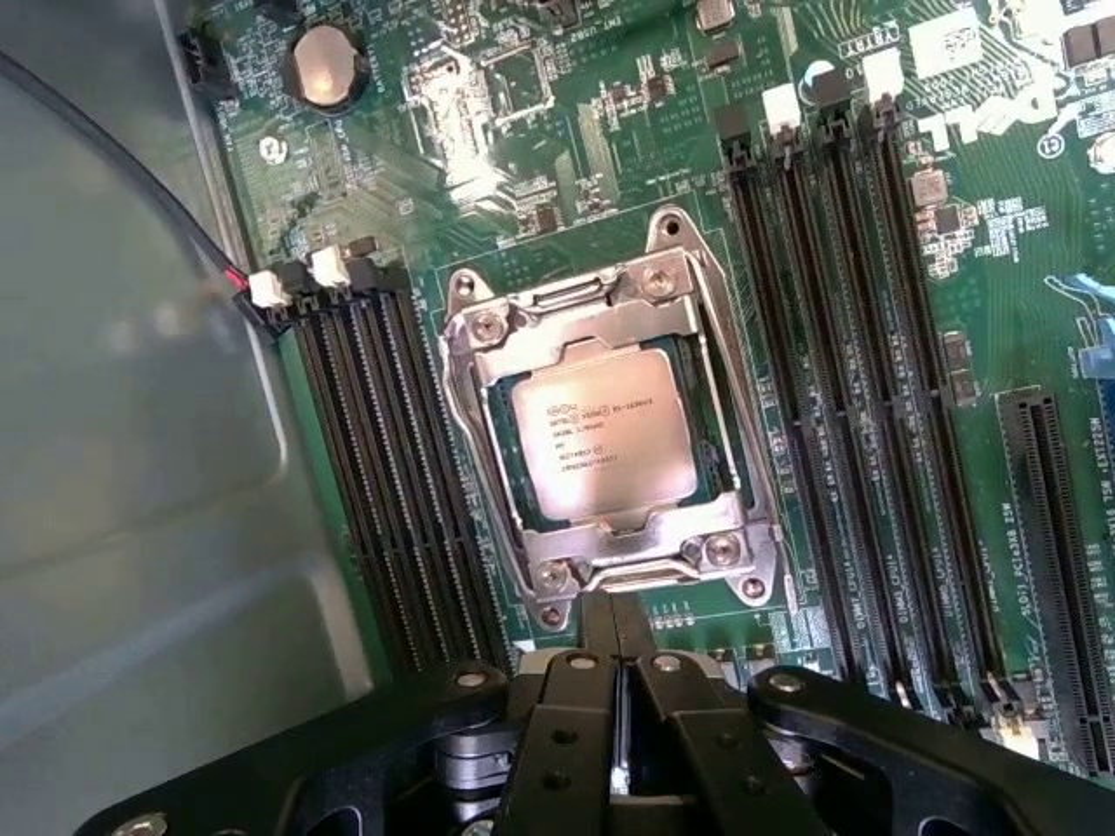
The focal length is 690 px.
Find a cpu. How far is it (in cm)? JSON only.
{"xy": [598, 432], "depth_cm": 17.7}
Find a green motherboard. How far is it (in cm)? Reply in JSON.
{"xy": [523, 157], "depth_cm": 17.9}
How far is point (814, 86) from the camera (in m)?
0.142
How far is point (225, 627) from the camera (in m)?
0.171
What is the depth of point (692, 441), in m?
0.173
